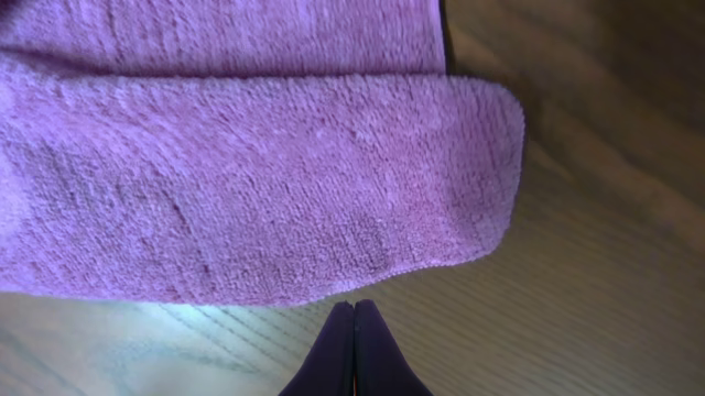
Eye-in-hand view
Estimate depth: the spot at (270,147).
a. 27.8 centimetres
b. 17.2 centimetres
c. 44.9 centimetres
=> b
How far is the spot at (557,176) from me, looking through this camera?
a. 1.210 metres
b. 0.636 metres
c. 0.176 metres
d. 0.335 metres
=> c
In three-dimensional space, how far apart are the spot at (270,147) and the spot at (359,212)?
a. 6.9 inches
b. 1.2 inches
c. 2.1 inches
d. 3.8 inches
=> c
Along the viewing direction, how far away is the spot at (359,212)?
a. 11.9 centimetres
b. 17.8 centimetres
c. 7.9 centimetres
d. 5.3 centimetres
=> b
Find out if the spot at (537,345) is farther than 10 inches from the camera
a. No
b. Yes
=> a
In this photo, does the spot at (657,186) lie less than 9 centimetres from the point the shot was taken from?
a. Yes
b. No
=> b
